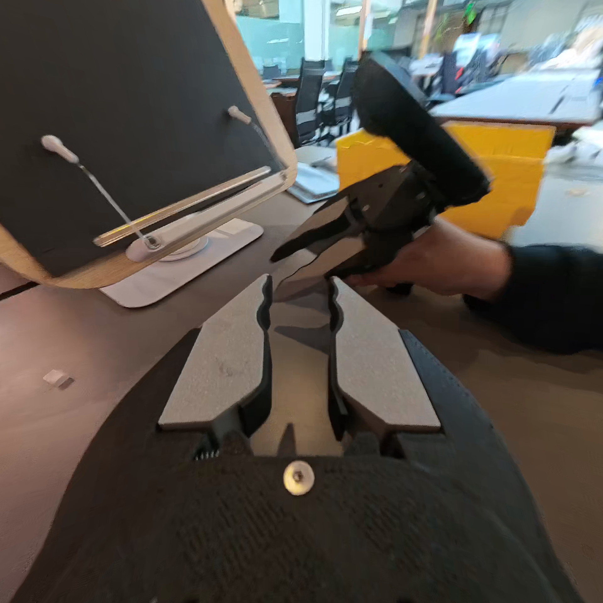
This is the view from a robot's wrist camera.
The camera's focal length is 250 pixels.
Check whether point [445, 476] lies at a greater depth than point [595, 78].
no
Check whether point [338, 291] lies at a greater depth than point [471, 305].
no
Check whether point [87, 282] lies at a greater depth than point [342, 324].
yes
Give me the range from the camera to point [344, 413]. Measure in cm.
7.2cm
